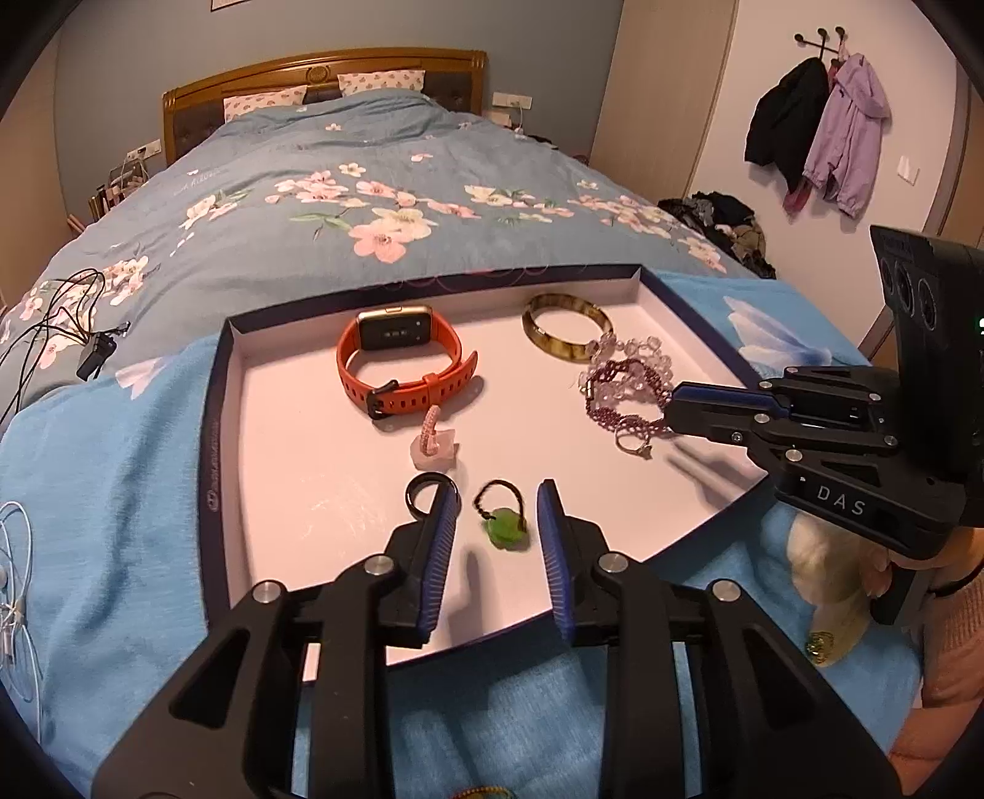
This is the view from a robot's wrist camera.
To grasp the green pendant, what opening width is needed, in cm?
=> 1.5 cm.
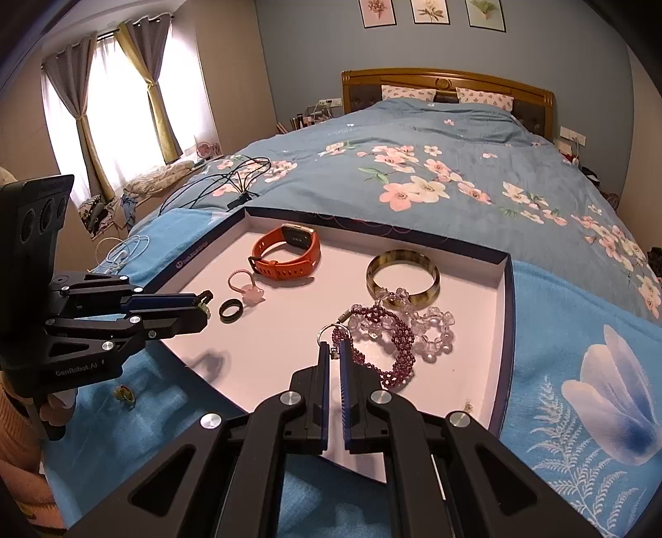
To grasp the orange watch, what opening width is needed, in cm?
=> 6.7 cm.
